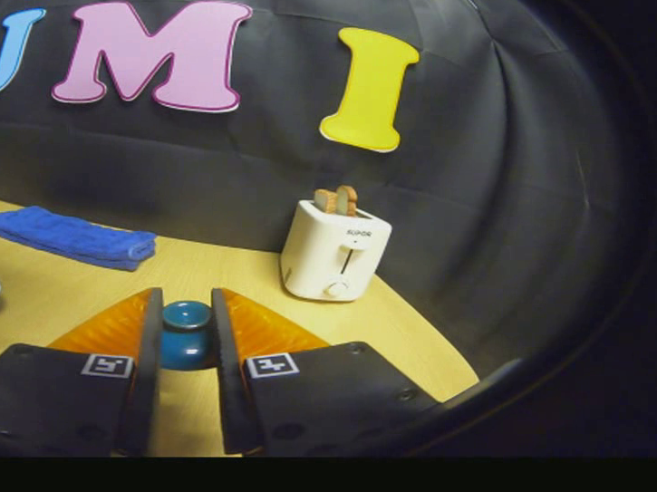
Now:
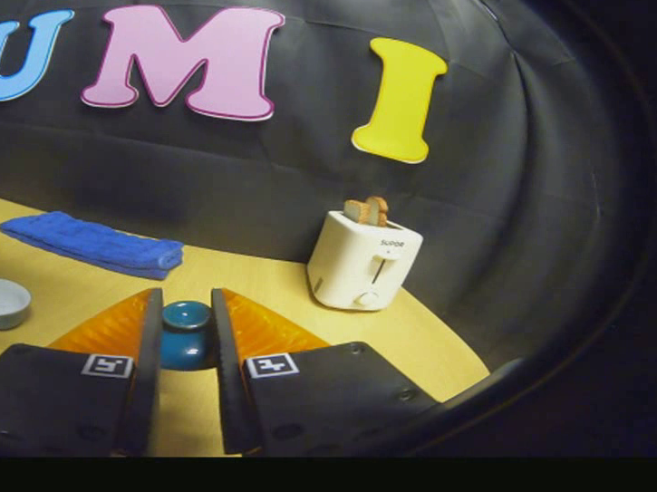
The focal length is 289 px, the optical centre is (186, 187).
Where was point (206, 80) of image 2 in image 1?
[172, 73]
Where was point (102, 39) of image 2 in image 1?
[72, 36]
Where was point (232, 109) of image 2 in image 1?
[198, 101]
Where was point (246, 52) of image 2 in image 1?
[212, 44]
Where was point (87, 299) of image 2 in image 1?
[58, 290]
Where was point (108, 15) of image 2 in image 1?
[78, 13]
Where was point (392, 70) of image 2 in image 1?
[362, 59]
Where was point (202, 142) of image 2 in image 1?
[170, 135]
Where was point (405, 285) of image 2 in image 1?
[378, 276]
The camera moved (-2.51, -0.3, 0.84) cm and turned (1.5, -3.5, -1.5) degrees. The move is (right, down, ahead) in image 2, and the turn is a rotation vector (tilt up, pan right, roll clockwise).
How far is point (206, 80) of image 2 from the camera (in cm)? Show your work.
Same point in image 1: (172, 73)
Lens distortion: too large to triangulate
Depth ≈ 51.2 cm
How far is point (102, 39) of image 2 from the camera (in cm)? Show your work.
Same point in image 1: (72, 36)
Lens distortion: too large to triangulate
Depth ≈ 56.4 cm
